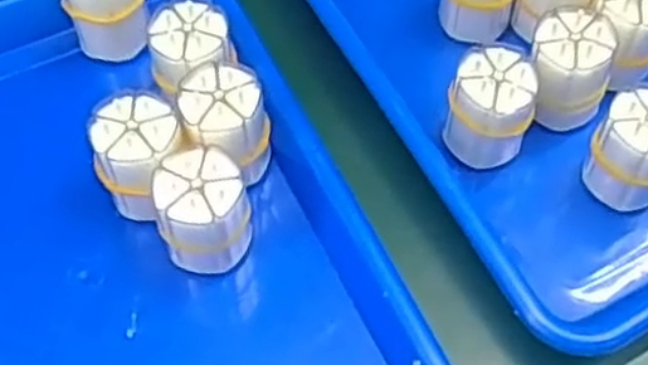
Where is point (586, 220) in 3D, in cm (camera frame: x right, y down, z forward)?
(13.2, 1.9, 43.9)

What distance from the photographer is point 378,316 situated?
400 mm

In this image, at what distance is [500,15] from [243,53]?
142 millimetres

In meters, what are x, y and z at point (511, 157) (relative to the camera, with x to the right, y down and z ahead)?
(0.097, -0.013, 0.453)

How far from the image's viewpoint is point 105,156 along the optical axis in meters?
0.394

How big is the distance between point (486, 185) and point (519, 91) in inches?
2.47

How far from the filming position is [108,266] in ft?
1.418

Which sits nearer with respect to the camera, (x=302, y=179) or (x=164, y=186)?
(x=164, y=186)

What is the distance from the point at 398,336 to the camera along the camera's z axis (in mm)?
391

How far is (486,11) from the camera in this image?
469 millimetres

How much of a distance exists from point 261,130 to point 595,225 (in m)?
0.172

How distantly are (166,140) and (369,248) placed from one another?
0.340ft

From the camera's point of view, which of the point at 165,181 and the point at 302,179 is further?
the point at 302,179

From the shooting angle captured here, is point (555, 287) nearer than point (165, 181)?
No

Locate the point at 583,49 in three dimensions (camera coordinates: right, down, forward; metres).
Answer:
(0.123, -0.063, 0.411)

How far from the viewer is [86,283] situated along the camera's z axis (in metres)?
0.426

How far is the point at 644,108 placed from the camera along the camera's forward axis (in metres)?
0.393

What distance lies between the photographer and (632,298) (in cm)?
40.9

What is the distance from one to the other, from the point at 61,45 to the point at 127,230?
122 millimetres

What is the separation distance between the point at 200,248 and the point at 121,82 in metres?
0.146

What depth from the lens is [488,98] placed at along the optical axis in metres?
0.403
